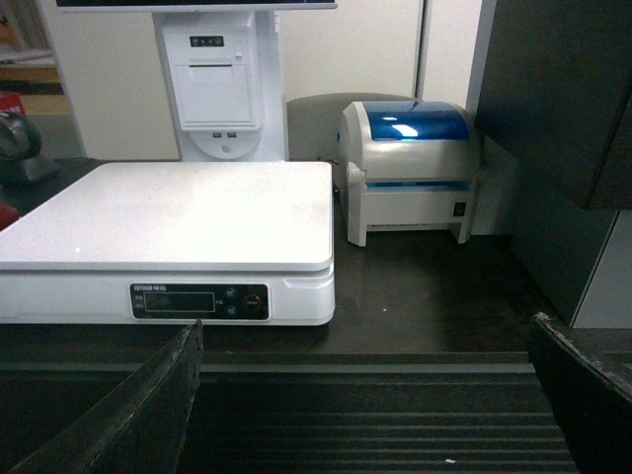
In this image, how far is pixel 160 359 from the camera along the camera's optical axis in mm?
85

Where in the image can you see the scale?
(179, 211)

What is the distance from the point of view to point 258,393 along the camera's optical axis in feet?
1.341

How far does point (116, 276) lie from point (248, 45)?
0.376 meters

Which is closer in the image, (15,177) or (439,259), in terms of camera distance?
(439,259)

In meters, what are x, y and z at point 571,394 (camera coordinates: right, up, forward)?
(0.051, -0.031, 0.082)

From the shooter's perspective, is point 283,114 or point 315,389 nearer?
point 315,389

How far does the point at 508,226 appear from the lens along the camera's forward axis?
22.29 inches

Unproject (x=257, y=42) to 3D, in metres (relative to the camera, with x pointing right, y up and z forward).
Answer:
(-0.096, 0.296, 0.579)

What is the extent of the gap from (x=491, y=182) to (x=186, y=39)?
1.527 ft

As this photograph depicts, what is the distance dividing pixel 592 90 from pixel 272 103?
465mm

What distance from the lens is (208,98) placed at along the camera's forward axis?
597 millimetres

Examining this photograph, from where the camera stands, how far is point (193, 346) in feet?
0.305

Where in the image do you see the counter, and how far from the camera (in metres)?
[434,307], 0.449 metres

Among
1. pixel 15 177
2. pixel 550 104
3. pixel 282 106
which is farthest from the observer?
pixel 15 177

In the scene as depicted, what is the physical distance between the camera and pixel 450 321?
0.428 metres

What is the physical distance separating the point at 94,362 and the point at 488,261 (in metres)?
0.475

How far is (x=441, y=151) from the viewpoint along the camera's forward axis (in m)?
0.501

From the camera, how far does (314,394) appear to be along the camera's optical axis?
411mm
